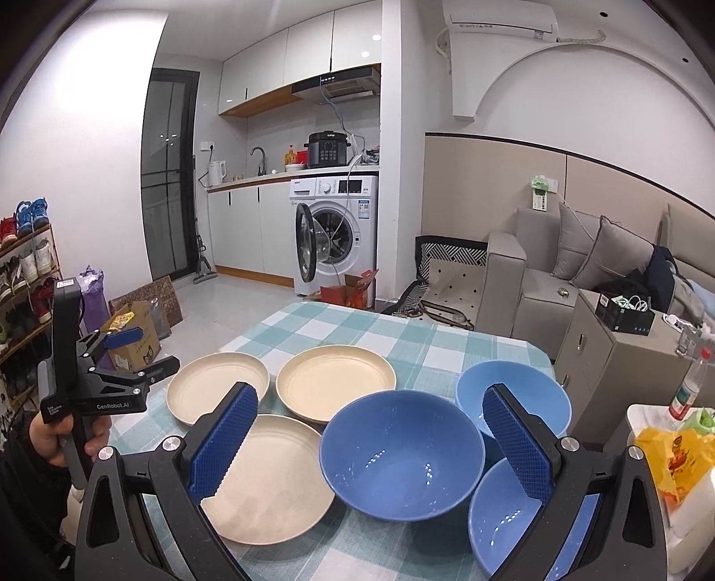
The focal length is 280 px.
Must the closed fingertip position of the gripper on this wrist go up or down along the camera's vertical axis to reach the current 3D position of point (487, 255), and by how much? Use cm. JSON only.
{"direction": "up", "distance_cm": 28.4}

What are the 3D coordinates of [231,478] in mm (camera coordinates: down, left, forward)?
(214, 175, 265)

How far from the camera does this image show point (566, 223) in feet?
4.223

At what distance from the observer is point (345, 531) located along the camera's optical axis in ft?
0.745

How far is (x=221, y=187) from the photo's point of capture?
2058mm

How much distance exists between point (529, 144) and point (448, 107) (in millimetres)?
641

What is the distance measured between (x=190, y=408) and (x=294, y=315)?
0.388m

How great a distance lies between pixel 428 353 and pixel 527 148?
1748mm

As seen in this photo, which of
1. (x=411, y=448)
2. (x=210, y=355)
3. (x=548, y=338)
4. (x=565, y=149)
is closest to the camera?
(x=411, y=448)

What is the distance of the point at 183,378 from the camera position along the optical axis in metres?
0.419

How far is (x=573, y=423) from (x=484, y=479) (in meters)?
0.715

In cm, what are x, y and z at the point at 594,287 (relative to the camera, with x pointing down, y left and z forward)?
(-12.4, -123.1, 113.8)

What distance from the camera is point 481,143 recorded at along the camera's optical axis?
154.7 centimetres

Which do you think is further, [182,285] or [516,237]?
[182,285]

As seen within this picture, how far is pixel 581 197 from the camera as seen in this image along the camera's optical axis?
135.7 centimetres

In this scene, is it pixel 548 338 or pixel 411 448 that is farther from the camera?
pixel 548 338

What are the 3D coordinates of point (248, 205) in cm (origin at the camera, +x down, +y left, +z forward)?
(-86.0, 101.2, 199.8)

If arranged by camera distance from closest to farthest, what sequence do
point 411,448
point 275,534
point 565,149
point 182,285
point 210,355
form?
point 275,534 < point 411,448 < point 210,355 < point 565,149 < point 182,285

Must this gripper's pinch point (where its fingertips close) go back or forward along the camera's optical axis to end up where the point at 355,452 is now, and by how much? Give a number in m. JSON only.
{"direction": "forward", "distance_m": 0.159}

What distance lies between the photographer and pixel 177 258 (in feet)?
6.850

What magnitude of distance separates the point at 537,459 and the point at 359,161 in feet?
5.868

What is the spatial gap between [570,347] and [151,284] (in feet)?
7.404

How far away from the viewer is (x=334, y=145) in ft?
5.113

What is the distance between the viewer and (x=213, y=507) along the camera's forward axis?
22.0cm

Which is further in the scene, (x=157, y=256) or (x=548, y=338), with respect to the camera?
(x=157, y=256)

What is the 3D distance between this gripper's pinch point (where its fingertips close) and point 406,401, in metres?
0.210

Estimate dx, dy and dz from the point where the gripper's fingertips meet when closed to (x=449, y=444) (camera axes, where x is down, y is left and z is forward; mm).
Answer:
(121, -91, 156)
